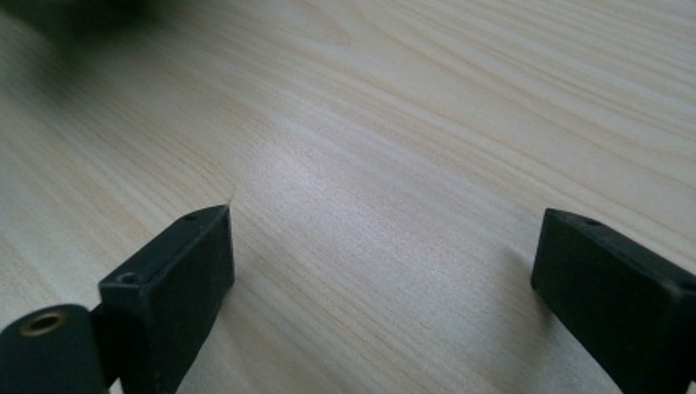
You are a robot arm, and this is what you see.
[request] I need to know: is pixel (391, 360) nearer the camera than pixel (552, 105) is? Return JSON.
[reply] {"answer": true}
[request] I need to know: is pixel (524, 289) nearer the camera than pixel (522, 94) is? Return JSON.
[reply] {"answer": true}
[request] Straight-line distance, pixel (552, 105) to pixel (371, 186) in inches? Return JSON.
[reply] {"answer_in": 3.0}
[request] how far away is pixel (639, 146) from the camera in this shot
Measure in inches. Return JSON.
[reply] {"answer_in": 4.8}
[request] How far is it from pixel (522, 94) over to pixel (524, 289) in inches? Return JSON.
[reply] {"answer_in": 3.0}
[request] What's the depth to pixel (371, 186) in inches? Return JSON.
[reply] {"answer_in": 4.6}
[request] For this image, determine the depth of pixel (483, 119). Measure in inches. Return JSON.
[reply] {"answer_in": 5.1}
